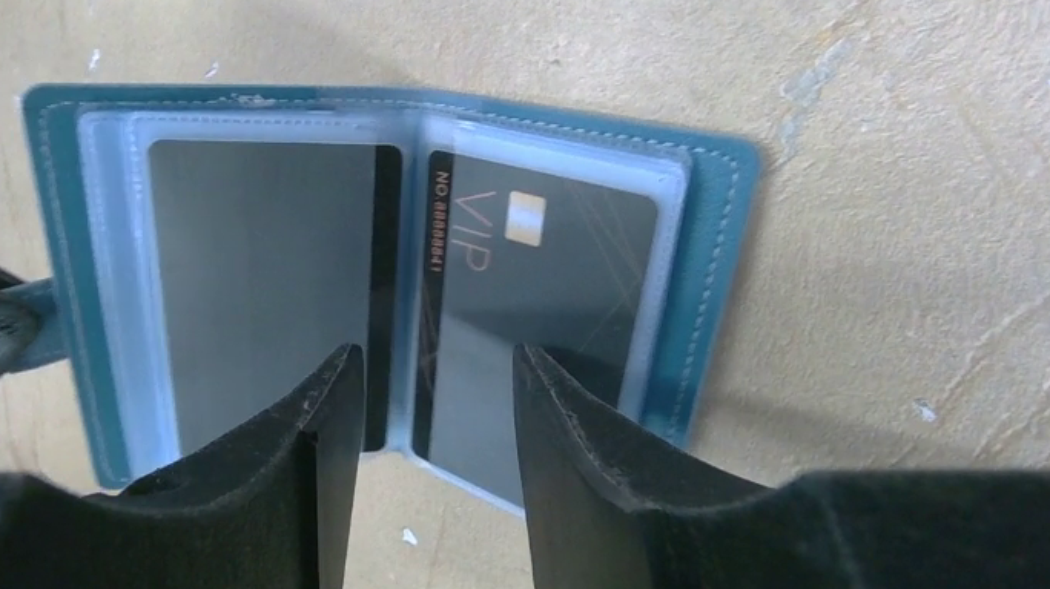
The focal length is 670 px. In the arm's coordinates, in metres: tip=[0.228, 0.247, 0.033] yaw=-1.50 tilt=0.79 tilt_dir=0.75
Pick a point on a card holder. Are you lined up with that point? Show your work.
Card holder: pixel (433, 227)
Where the gripper would land if lowered vertically: (465, 338)
Offset right in the image ≈ -0.008 m
Offset up in the image ≈ 0.027 m
Image right, in the arm's axes = (cos(yaw), sin(yaw)) = (cos(-1.50), sin(-1.50)) = (0.071, -0.997)
Image up, in the arm's axes = (-sin(yaw), cos(yaw)) = (0.997, 0.071)
Move = offset right * image right + offset up * image up = -0.008 * (0.071, -0.997) + 0.027 * (0.997, 0.071) = (0.026, 0.010) m
Target = tip + move = (0.228, 0.247) + (0.026, 0.010) = (0.254, 0.257) m
Length of the move = sqrt(0.026^2 + 0.010^2) = 0.028 m
Lined up (within 0.02 m)? 0.028 >= 0.02, so no
